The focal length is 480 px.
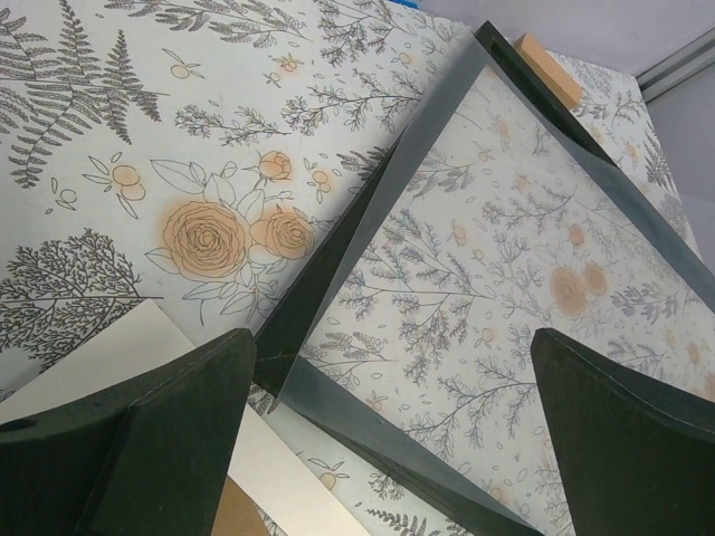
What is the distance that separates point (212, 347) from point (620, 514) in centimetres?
9.9

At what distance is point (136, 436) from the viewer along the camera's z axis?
0.280ft

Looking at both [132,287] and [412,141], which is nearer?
[132,287]

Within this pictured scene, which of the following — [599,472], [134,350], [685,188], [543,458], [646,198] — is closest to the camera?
[599,472]

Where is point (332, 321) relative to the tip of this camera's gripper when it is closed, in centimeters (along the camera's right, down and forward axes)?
(-2.4, 0.7, 10.3)

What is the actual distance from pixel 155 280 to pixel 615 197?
0.390m

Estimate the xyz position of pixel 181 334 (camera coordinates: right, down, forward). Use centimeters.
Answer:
(-7.4, 2.8, 21.1)

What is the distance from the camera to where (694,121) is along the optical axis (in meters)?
0.528

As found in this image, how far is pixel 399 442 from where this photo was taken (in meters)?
0.241

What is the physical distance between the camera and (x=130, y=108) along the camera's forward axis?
0.235 metres

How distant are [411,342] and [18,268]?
182mm

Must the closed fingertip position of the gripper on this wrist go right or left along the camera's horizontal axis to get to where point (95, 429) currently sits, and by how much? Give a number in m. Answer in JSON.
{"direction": "left", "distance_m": 0.051}

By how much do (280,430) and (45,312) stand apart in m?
0.106

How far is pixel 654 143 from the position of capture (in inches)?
19.73

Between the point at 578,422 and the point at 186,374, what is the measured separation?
89mm

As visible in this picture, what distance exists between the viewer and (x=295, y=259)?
9.91 inches

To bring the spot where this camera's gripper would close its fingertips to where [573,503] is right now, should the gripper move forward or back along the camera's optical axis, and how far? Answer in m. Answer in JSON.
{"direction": "back", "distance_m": 0.038}

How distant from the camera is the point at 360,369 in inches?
9.85

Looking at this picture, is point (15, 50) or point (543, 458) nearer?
point (15, 50)

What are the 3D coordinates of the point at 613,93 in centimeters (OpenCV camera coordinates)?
(27.4, -18.7, 48.9)

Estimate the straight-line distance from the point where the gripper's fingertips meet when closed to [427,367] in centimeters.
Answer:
13.0

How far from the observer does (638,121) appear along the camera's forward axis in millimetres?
498

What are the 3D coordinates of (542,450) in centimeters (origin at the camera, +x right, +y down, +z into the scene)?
(11.7, 11.6, 29.2)

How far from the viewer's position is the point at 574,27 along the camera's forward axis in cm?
43.7

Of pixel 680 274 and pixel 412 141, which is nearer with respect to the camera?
pixel 412 141

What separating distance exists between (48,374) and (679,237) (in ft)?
1.637

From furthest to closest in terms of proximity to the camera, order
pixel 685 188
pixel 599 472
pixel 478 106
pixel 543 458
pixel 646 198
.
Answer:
1. pixel 685 188
2. pixel 646 198
3. pixel 478 106
4. pixel 543 458
5. pixel 599 472
